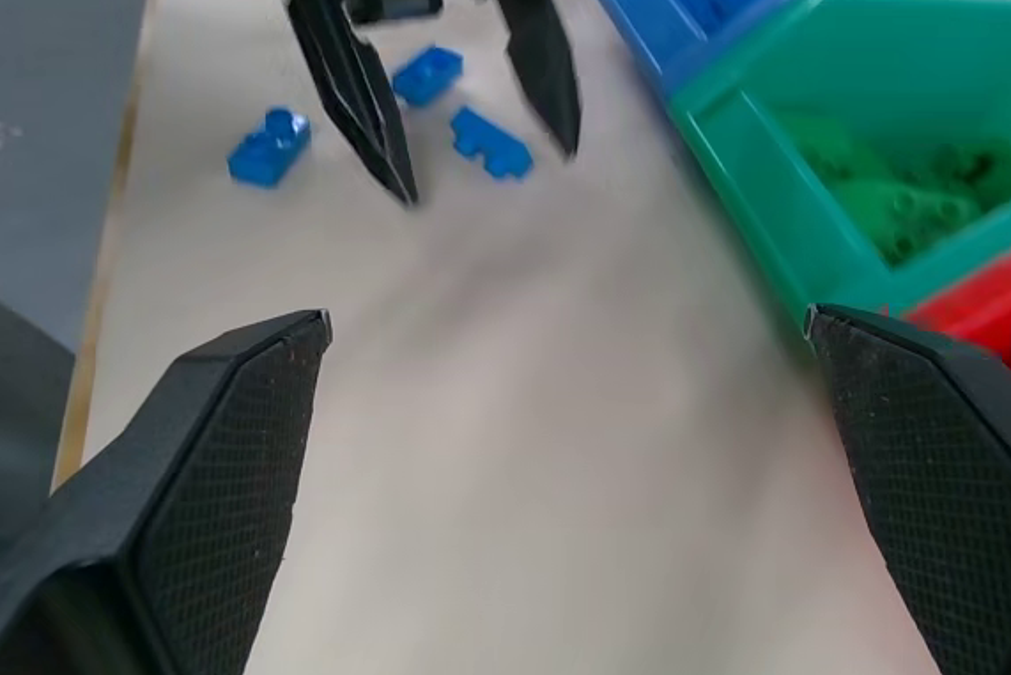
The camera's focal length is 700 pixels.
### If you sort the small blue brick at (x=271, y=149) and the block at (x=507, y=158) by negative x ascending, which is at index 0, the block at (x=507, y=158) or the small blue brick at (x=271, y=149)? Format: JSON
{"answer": "the block"}

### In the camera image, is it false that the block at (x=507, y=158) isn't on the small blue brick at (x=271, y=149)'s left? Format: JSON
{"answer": "no"}

